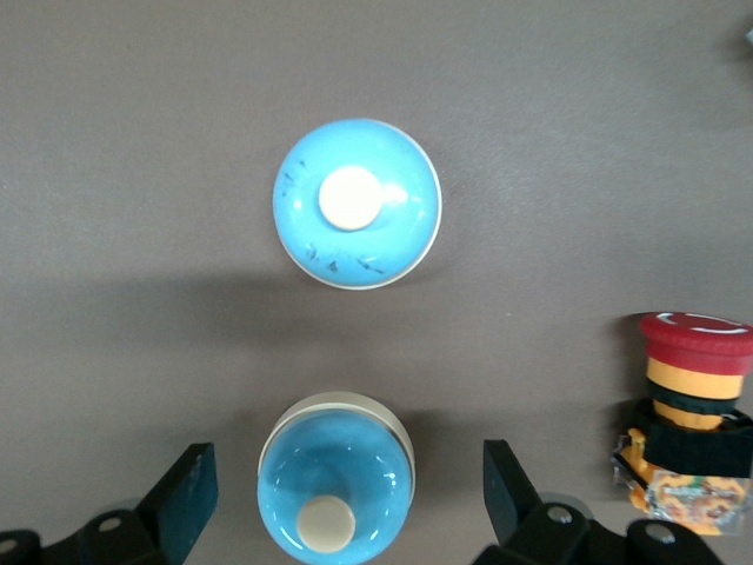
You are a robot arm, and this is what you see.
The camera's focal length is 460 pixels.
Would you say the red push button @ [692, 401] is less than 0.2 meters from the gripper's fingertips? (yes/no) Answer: Yes.
